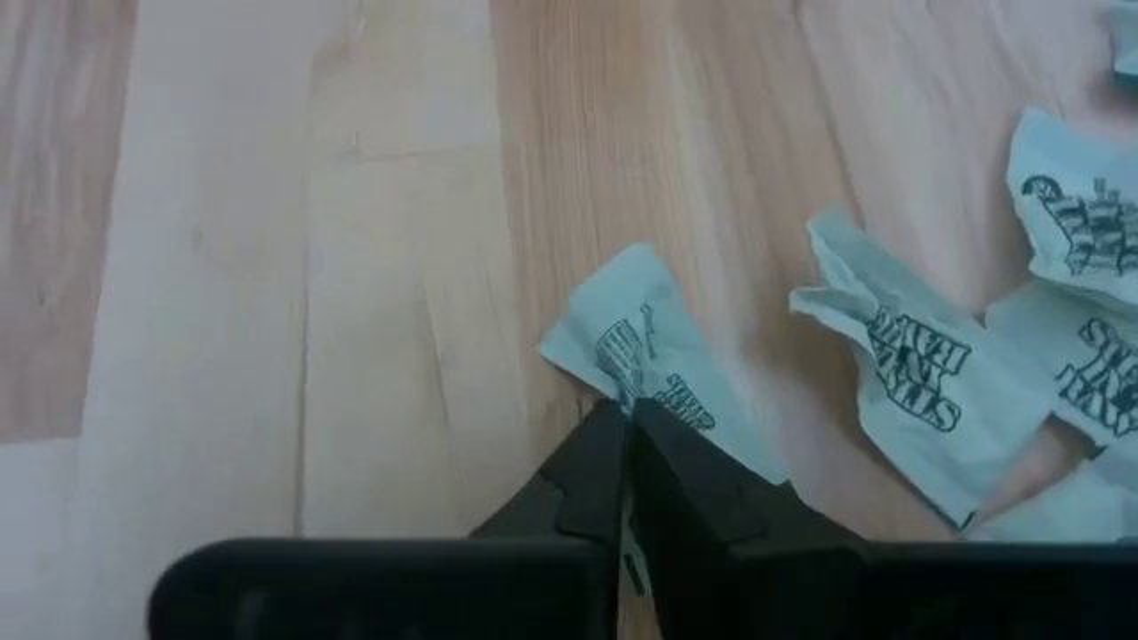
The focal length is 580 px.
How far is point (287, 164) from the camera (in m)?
0.125
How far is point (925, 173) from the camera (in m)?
0.125
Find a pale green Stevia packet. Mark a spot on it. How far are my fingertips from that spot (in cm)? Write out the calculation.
Where the fingertips would meet: pixel (626, 421), depth ≈ 10.9 cm
Pale green Stevia packet: pixel (953, 399), depth ≈ 10.8 cm
Ahead = object depth - fingertip depth = 10.8 - 10.9 = -0.1 cm
Right of the fingertips ≈ 6.2 cm
Down from the fingertips ≈ -0.4 cm
Distance = √(ahead² + right² + down²) = √((-0.1)² + 6.2² + (-0.4)²) = 6.2 cm
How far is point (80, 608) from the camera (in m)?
0.100
